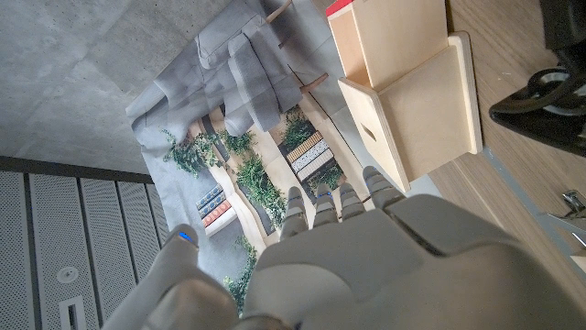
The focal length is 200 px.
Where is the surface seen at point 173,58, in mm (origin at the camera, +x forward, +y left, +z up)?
(1022, 582, 522)

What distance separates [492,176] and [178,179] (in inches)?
35.92

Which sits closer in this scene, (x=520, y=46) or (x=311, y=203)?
(x=520, y=46)

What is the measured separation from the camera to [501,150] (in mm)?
255

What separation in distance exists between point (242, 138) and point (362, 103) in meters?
0.50

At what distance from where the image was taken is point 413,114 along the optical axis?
9.71 inches

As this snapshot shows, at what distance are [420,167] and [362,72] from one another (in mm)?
155

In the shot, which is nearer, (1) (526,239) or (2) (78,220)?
(1) (526,239)

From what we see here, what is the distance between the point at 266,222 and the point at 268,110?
0.34 meters

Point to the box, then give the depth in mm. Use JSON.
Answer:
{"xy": [402, 82], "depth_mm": 230}

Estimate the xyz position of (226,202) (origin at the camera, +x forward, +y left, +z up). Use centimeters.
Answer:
(72.9, 22.5, -10.1)

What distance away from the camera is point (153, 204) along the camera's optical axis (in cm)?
160.8

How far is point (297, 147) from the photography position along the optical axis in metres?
0.64

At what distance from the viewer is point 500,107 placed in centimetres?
15.9

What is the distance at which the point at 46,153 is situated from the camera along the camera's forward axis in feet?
3.54

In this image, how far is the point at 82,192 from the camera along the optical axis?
1210mm

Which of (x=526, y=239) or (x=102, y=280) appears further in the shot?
(x=102, y=280)

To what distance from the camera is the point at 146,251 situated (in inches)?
53.72
